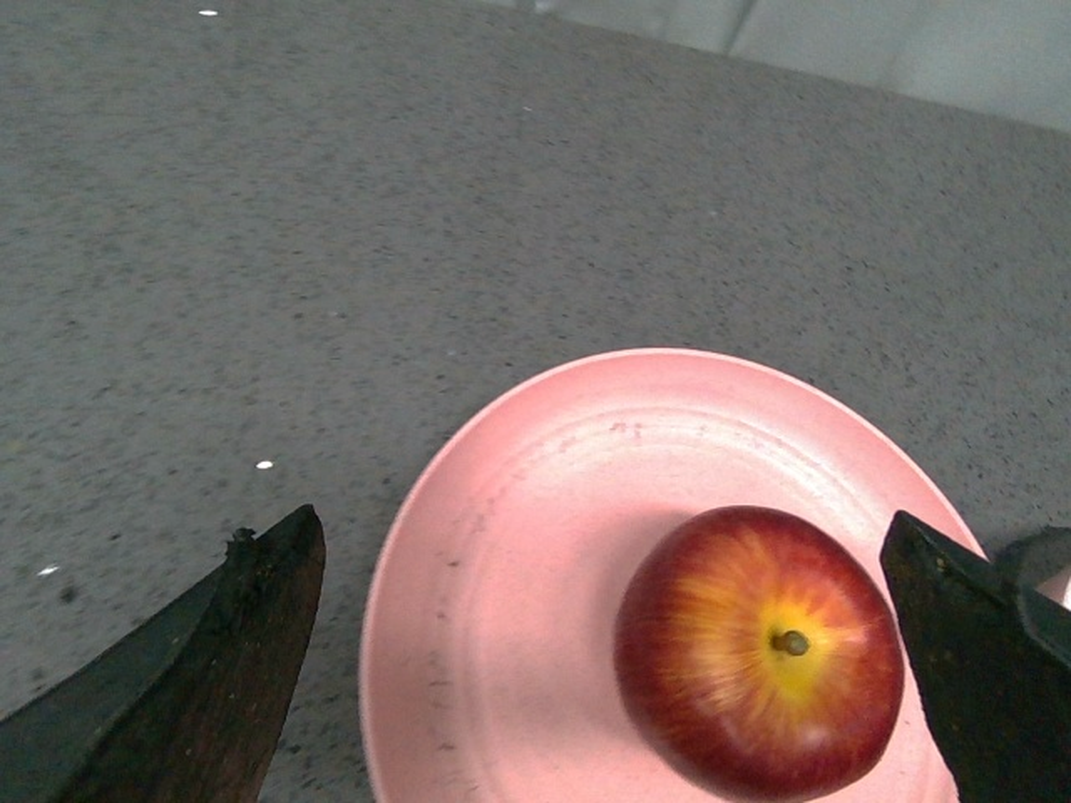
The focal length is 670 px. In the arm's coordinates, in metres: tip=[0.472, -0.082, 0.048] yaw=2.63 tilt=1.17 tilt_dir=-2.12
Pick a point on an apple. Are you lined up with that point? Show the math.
Apple: pixel (760, 659)
Going straight down, the gripper lands at: (510, 725)
Gap right in the image ≈ 0.056 m
Gap up in the image ≈ 0.004 m
Image right, in the arm's axes = (cos(yaw), sin(yaw)) = (cos(2.63), sin(2.63)) = (-0.872, 0.490)
Image up, in the arm's axes = (-sin(yaw), cos(yaw)) = (-0.490, -0.872)
Move = gap right · image right + gap up · image up = 0.056 · (-0.872, 0.490) + 0.004 · (-0.490, -0.872) = (-0.051, 0.024) m
Target = tip + move = (0.472, -0.082) + (-0.051, 0.024) = (0.421, -0.058) m
Length of the move = √((-0.051)² + 0.024²) = 0.056 m
Lined up (within 0.02 m)? 0.056 ≥ 0.02, so no
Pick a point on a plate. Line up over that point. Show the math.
Plate: pixel (522, 534)
Going straight down, the gripper lands at: (510, 725)
Gap right in the image ≈ 0.001 m
Gap up in the image ≈ 0.061 m
Image right, in the arm's axes = (cos(yaw), sin(yaw)) = (cos(2.63), sin(2.63)) = (-0.872, 0.490)
Image up, in the arm's axes = (-sin(yaw), cos(yaw)) = (-0.490, -0.872)
Move = gap right · image right + gap up · image up = 0.001 · (-0.872, 0.490) + 0.061 · (-0.490, -0.872) = (-0.031, -0.053) m
Target = tip + move = (0.472, -0.082) + (-0.031, -0.053) = (0.441, -0.135) m
Length of the move = √((-0.031)² + (-0.053)²) = 0.061 m
Lined up already (within 0.02 m)? 0.061 ≥ 0.02, so no
